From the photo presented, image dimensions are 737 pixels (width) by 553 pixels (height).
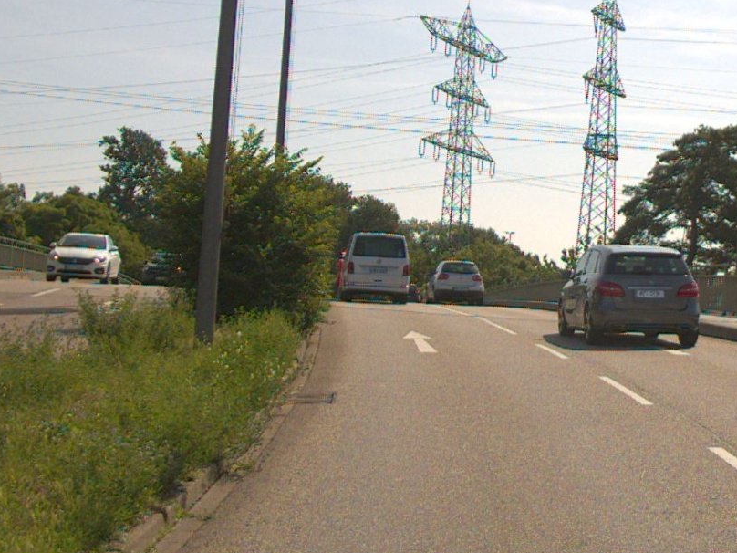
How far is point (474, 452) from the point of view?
11.0 meters

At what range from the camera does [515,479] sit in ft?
32.0

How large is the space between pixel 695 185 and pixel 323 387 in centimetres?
4698

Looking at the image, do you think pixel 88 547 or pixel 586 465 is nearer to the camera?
pixel 88 547

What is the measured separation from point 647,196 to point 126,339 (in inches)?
2041

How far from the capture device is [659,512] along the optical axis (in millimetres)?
8452

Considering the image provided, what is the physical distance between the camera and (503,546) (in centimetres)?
760

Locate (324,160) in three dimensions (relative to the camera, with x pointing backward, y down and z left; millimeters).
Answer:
(-22575, -1689, 657)

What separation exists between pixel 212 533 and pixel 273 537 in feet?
1.17

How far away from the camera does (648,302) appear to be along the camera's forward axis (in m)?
21.8

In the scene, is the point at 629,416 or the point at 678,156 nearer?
the point at 629,416

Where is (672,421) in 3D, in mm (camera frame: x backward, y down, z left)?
(-12678, 1210, -2644)

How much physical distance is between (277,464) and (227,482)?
796 mm

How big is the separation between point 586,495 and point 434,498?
93 cm

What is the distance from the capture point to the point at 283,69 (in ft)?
107

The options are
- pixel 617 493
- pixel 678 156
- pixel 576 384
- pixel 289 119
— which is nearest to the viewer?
pixel 617 493

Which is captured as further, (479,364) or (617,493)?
(479,364)

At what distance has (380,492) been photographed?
9.21 meters

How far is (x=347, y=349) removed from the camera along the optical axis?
2109cm

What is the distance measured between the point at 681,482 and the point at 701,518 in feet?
3.81

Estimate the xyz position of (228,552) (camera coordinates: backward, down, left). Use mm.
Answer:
(-7579, 1315, 690)

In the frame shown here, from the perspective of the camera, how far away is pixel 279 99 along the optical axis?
3238cm

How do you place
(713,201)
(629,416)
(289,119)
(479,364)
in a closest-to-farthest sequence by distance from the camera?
(629,416)
(479,364)
(289,119)
(713,201)
